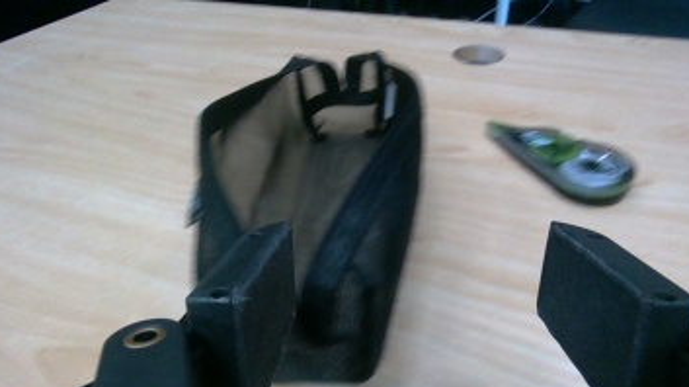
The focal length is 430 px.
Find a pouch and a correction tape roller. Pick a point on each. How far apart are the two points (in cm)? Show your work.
Pouch: at (305, 196), depth ≈ 27.2 cm
Correction tape roller: at (561, 161), depth ≈ 26.1 cm
Offset in the image plane ≈ 16.1 cm
Depth offset = 27.2 − 26.1 = 1.1 cm
Distance = √(offset in the image plane² + depth offset²) = √(16.1² + 1.1²) = 16.1 cm
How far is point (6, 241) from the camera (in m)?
0.256
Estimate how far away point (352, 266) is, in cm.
14.7
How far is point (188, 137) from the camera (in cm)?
33.1
